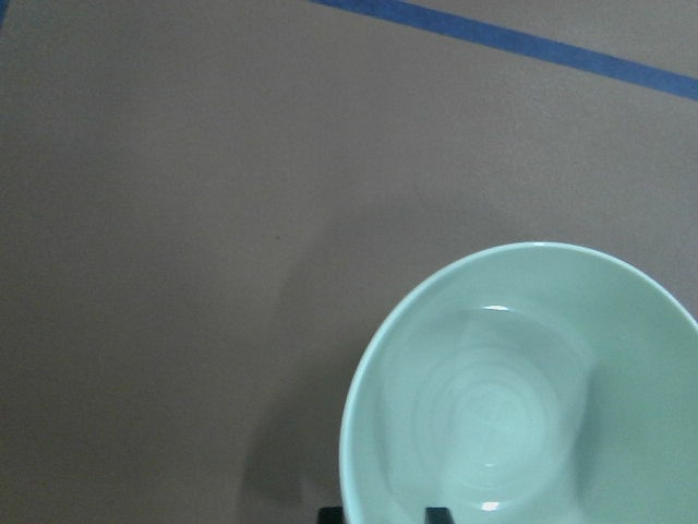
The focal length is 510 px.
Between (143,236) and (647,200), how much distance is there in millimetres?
207

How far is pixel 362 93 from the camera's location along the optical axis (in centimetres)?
20.5

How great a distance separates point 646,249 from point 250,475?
0.18 m

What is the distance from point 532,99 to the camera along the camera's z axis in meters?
0.22

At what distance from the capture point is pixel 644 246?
0.21m

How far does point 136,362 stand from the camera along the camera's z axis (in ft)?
0.60

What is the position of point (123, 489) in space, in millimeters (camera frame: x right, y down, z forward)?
(-79, 79, 177)

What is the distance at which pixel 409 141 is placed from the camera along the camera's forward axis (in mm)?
205

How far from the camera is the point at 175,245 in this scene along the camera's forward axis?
18.9 cm

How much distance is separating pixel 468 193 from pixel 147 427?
150 mm

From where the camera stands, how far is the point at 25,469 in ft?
0.57

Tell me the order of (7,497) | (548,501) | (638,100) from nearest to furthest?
(7,497), (548,501), (638,100)

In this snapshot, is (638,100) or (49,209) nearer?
(49,209)

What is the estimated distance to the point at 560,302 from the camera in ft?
0.62

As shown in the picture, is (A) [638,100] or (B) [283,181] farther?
(A) [638,100]

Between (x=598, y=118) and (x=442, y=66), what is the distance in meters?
0.07

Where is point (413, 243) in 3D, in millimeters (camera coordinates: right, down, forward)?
(25, -8, 201)

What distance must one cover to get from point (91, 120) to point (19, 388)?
100mm

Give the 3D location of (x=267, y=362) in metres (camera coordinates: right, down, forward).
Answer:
(-0.030, 0.036, 0.189)

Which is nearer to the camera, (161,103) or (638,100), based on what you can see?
(161,103)

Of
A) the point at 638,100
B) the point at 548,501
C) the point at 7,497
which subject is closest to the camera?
the point at 7,497

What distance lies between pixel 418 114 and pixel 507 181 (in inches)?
1.82

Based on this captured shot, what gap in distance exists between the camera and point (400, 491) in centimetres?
18.3
